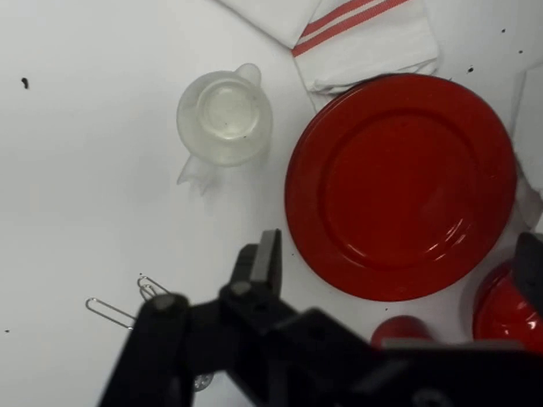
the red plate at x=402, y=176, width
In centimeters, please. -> 25.6 cm
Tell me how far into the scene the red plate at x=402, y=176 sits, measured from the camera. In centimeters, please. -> 47.1 cm
